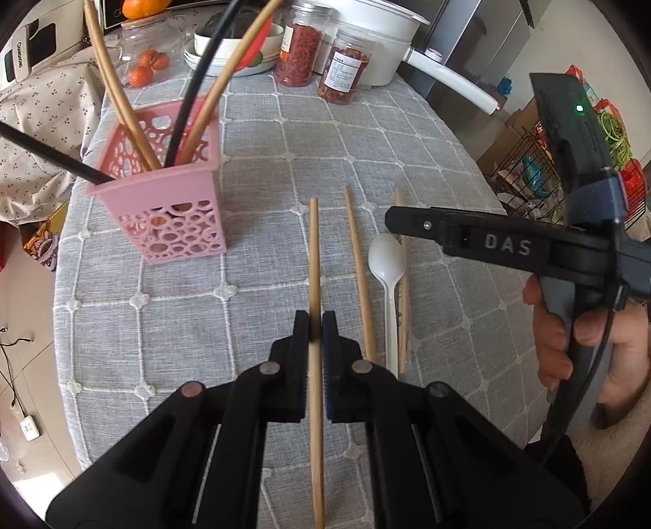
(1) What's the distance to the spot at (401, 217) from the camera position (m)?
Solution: 0.154 m
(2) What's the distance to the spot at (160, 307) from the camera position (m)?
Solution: 0.158 m
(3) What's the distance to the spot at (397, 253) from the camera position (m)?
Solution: 0.216 m
